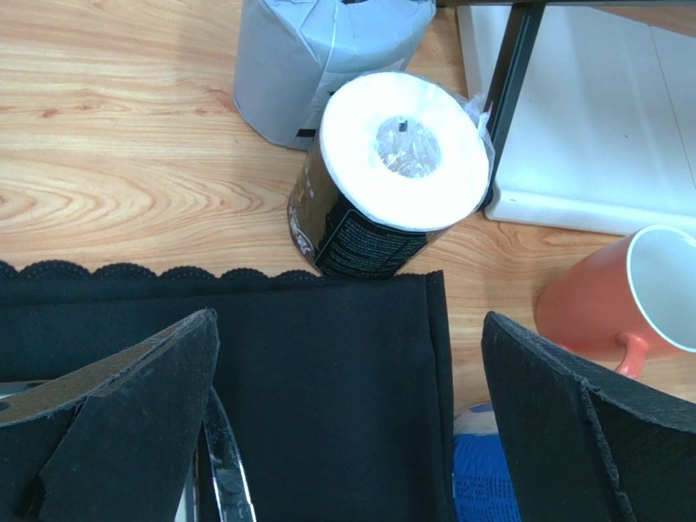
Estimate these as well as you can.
Camera-to-orange mug near (633, 304) range?
The distance between the lens and the orange mug near (633, 304) is 278 millimeters.
Which has the larger distance to the camera, the point at (522, 168) or the point at (147, 314)?
Of the two, the point at (522, 168) and the point at (147, 314), the farther is the point at (522, 168).
how far apart the point at (522, 168) and the orange mug near (633, 304)
The real-world distance between the point at (522, 168) and the orange mug near (633, 304) is approximately 149 millimeters.
